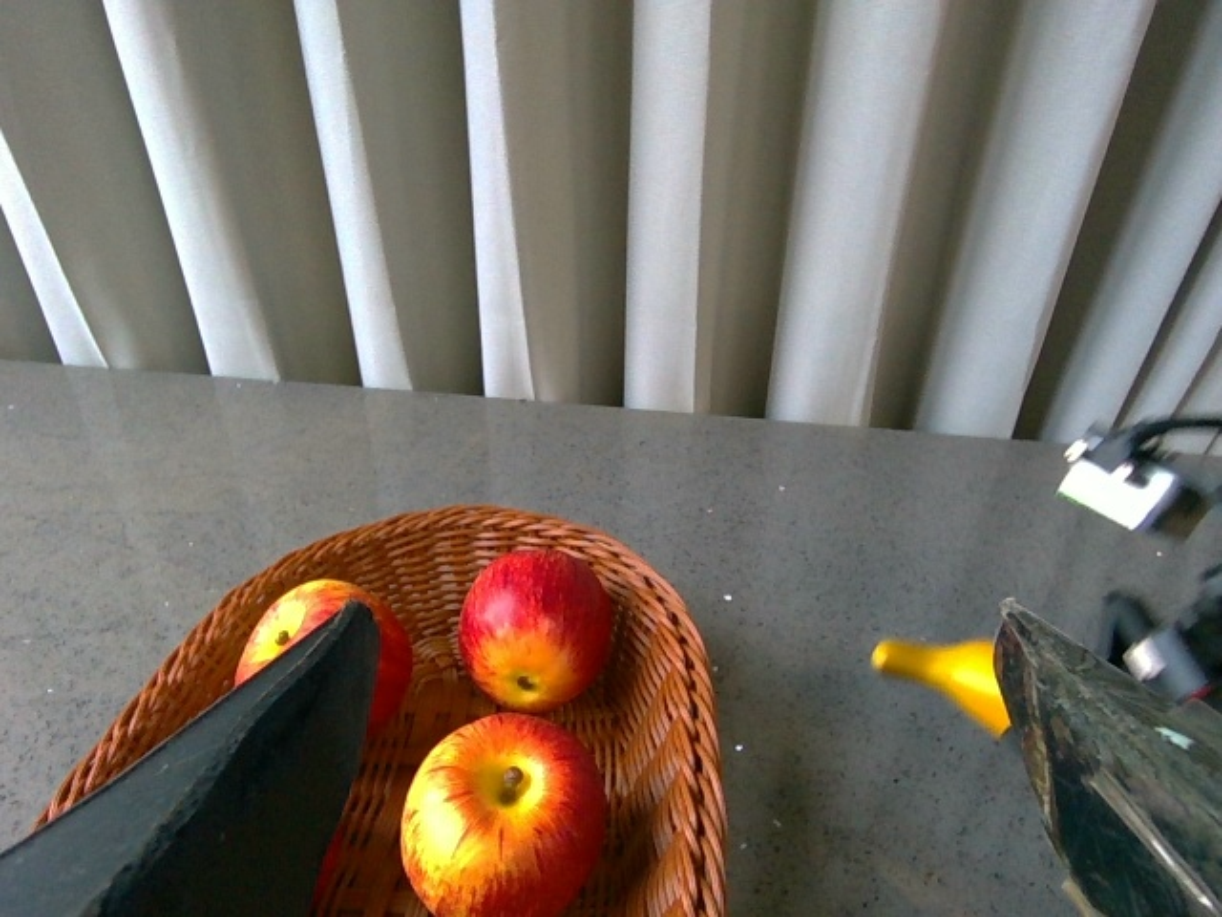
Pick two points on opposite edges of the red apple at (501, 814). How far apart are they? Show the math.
Real span: about 7.0 cm
Opposite edges: (403, 814), (606, 814)
Span in the image = 606 - 403 = 203 px
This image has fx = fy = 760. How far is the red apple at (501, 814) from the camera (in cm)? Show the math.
Depth = focal length * real span / span in the image = 760 * 7.0 / 203 = 26.2 cm
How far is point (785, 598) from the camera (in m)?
0.470
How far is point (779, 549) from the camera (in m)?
0.513
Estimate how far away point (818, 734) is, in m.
0.383
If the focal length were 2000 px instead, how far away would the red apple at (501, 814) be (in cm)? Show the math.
Depth = focal length * real span / span in the image = 2000 * 7.0 / 203 = 69.0 cm
